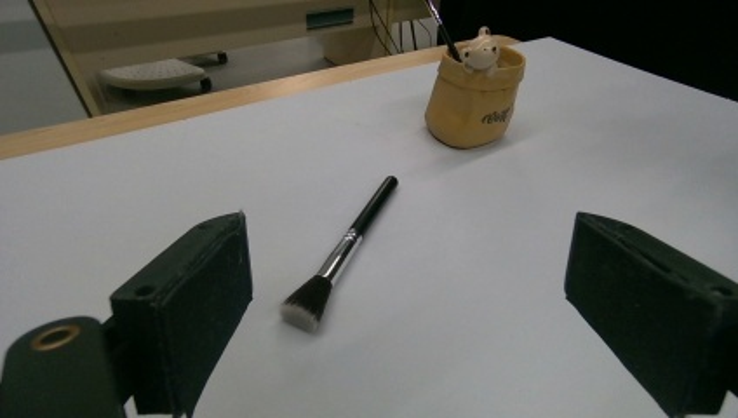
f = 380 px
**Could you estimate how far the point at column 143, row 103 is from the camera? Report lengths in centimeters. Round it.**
Roughly 168 cm.

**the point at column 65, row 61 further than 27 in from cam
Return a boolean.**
True

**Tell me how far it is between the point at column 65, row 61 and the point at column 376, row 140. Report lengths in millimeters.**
It comes to 1244 mm.

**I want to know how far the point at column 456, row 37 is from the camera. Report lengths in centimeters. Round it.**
Somewhere near 152 cm.

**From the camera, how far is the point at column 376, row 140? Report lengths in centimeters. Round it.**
It's about 37 cm away.

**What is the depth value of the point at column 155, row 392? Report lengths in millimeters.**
Around 65 mm.

